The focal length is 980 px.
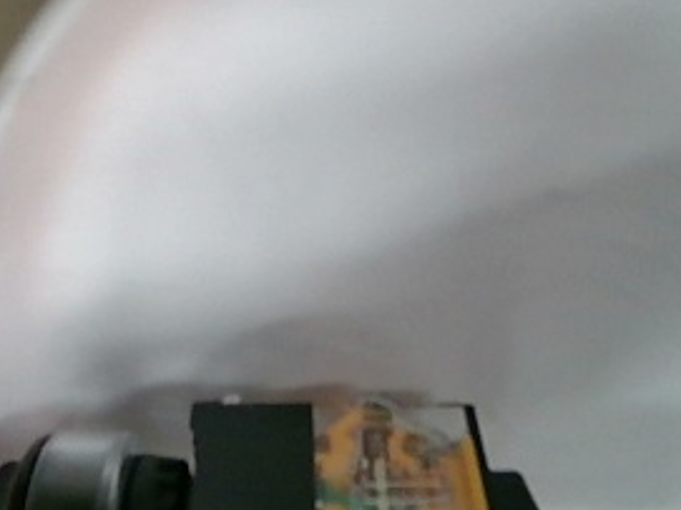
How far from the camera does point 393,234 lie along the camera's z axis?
5.73 inches

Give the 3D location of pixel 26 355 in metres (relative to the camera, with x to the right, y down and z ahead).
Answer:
(-0.049, 0.015, 0.152)

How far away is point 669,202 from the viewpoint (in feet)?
0.456

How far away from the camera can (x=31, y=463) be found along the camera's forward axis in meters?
0.140

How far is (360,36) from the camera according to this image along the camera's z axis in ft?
0.427

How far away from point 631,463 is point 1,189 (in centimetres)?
10.7

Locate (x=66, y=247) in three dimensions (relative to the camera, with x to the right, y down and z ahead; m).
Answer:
(-0.041, -0.001, 0.146)

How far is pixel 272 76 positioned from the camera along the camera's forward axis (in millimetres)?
134

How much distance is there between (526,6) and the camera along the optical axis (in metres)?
0.126

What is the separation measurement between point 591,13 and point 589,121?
1.6 centimetres

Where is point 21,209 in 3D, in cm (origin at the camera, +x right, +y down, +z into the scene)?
(-4.6, -0.7, 13.8)

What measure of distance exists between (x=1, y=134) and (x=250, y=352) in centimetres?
5.4

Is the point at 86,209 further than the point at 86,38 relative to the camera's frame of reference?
Yes

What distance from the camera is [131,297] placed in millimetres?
153

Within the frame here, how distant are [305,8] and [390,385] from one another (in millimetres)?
63

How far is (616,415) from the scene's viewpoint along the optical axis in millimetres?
157

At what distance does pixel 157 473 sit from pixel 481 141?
6.4 centimetres

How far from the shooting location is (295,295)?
15.2 centimetres
